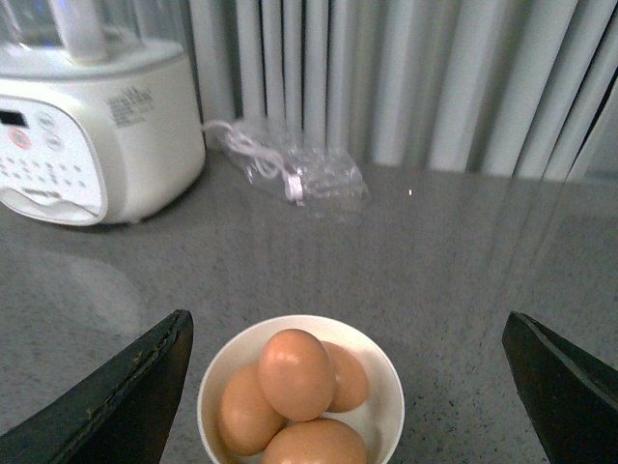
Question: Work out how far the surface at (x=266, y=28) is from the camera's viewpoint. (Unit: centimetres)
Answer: approximately 51.5 centimetres

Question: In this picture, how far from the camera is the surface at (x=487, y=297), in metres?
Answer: approximately 0.358 metres

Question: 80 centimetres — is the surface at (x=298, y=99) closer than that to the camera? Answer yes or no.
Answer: yes

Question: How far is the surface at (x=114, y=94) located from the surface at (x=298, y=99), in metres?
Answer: approximately 0.285 metres

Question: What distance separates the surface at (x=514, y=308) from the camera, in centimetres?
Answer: approximately 34.5 centimetres

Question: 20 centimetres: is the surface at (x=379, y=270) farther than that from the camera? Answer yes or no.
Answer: yes

